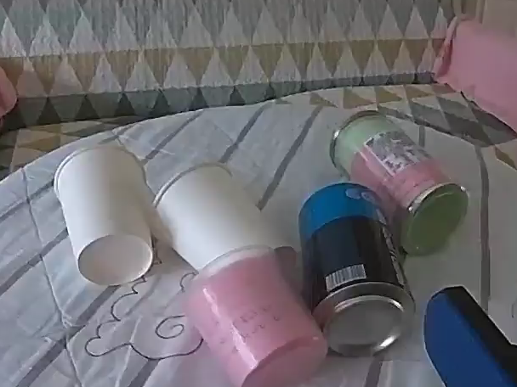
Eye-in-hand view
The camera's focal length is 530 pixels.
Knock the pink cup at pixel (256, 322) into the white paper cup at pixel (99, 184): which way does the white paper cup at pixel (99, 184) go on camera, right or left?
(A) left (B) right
(A)
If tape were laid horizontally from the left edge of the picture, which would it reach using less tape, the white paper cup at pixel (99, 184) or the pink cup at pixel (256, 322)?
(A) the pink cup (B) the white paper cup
(B)
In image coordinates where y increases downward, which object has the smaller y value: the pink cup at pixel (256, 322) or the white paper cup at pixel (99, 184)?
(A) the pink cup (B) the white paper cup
(B)
